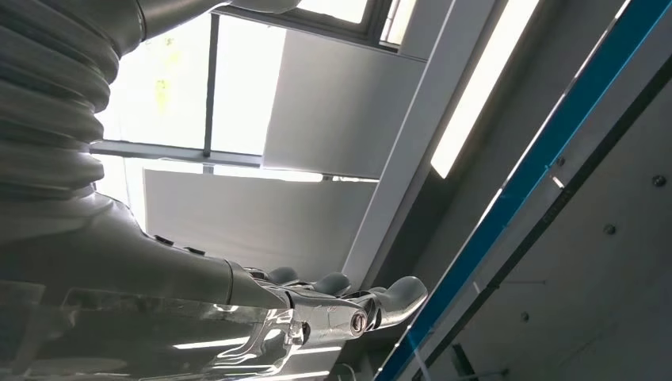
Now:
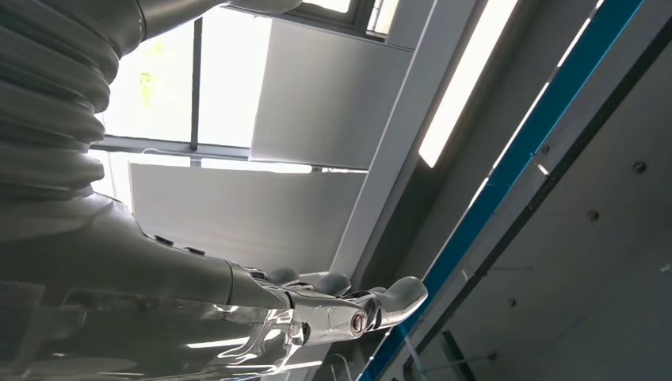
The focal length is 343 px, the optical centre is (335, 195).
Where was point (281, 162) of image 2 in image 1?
[292, 170]
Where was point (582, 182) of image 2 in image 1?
[599, 196]
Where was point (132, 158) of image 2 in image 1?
[146, 164]
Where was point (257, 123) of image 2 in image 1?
[270, 131]
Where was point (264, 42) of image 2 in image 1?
[278, 52]
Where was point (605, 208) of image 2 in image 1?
[623, 222]
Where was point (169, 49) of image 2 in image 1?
[185, 57]
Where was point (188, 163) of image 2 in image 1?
[200, 170]
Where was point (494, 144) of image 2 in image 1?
[507, 155]
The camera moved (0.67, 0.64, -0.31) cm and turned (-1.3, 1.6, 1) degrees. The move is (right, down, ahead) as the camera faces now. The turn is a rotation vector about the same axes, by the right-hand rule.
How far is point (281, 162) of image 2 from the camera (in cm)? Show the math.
In image 1: (292, 170)
Lens distortion: small
Corrected for the turn = (292, 170) rotated by (1.3, -1.6, -1) degrees = (282, 163)
Shift in x = 282 − 281 = 1 px, too small to triangulate
Estimated depth ≈ 231.0 cm
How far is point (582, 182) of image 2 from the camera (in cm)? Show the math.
In image 1: (599, 196)
Lens distortion: small
Corrected for the turn = (599, 196) rotated by (1.3, -1.6, -1) degrees = (584, 184)
Shift in x = 584 − 582 = 2 px, too small to triangulate
Estimated depth ≈ 180.1 cm
